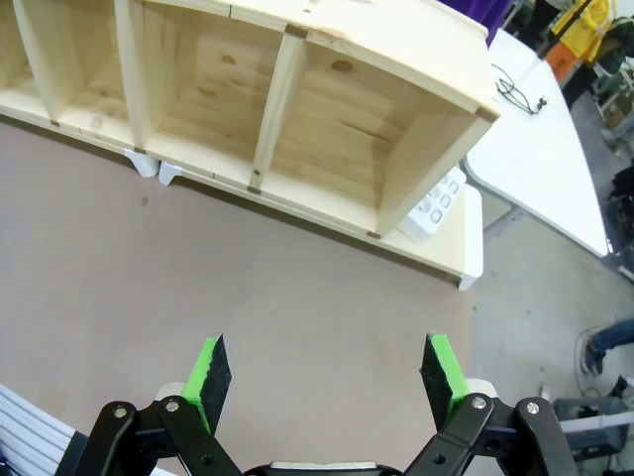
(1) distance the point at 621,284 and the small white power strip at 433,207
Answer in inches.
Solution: Approximately 117.6 inches.
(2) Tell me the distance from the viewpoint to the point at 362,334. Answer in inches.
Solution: Estimated at 20.9 inches.
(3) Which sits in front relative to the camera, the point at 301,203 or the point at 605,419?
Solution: The point at 301,203 is closer.
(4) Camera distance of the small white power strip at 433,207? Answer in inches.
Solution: About 21.9 inches from the camera.
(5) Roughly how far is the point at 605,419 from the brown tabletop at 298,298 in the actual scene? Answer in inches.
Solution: 63.5 inches or so.
